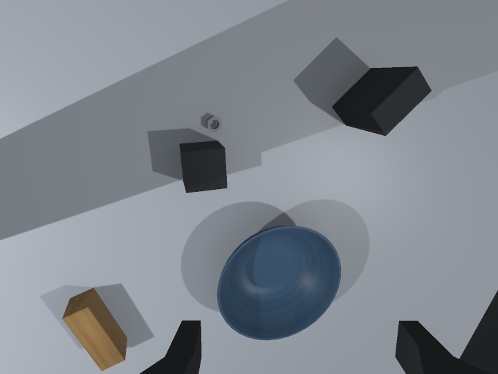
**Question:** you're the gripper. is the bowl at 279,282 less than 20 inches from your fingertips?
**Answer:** yes

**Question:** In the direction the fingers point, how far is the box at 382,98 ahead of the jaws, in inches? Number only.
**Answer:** 9.2

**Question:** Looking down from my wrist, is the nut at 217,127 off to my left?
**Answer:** yes

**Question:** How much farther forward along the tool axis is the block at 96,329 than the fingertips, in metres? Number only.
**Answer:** 0.226

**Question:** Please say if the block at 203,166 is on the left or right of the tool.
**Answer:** left

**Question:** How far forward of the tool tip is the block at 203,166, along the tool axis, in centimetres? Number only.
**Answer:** 22.9

